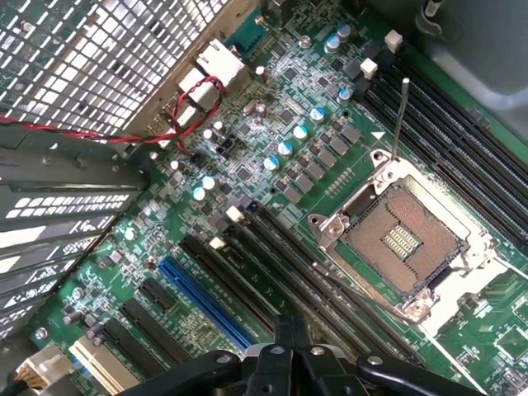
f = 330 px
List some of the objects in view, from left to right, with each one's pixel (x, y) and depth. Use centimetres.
white PCI slot: [100, 362]; 21.3 cm
black PCIe slot: [113, 331]; 21.6 cm
black RAM slot: [131, 309]; 21.4 cm
black RAM slot: [150, 289]; 21.2 cm
blue PCIe slot: [169, 267]; 20.9 cm
black PCIe slot: [237, 290]; 20.7 cm
black PCIe slot: [238, 238]; 20.8 cm
black PCIe slot: [260, 211]; 20.7 cm
blue silver capacitor: [271, 163]; 20.1 cm
blue silver capacitor: [285, 148]; 20.0 cm
green computer motherboard: [301, 152]; 20.8 cm
black PCIe slot: [304, 271]; 20.6 cm
blue silver capacitor: [317, 115]; 19.7 cm
blue silver capacitor: [332, 46]; 19.5 cm
blue silver capacitor: [344, 96]; 19.5 cm
blue silver capacitor: [344, 30]; 19.4 cm
black PCIe slot: [423, 140]; 19.9 cm
black PCIe slot: [450, 152]; 19.5 cm
black PCIe slot: [466, 145]; 19.1 cm
black PCIe slot: [480, 134]; 19.0 cm

